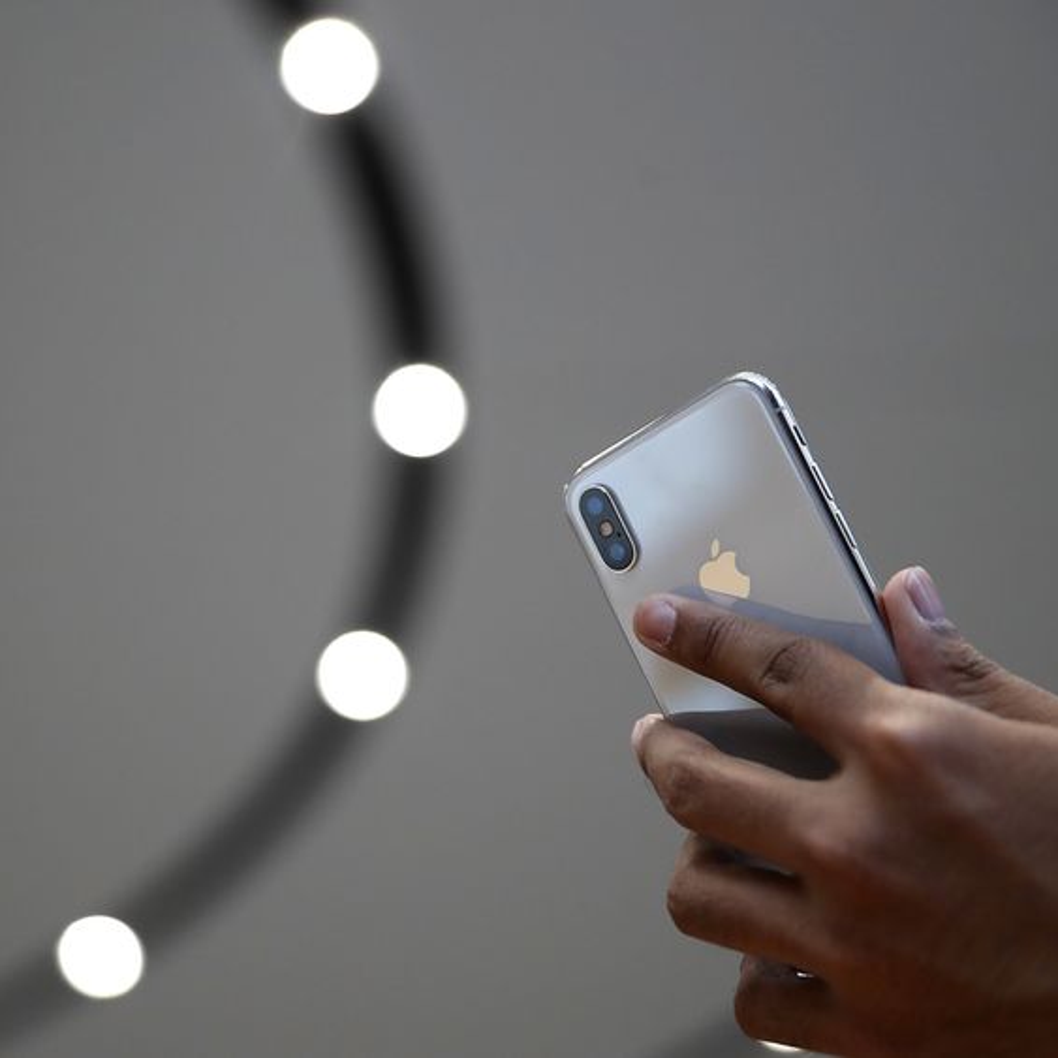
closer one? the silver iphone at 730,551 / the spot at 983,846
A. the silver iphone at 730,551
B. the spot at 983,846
B
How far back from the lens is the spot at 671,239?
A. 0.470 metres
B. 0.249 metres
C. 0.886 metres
C
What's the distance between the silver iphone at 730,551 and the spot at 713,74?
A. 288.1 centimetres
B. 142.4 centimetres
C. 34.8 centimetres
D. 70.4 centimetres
C
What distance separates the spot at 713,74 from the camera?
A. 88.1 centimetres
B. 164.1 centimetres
A
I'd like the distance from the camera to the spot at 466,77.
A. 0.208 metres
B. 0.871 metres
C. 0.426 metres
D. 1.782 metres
B
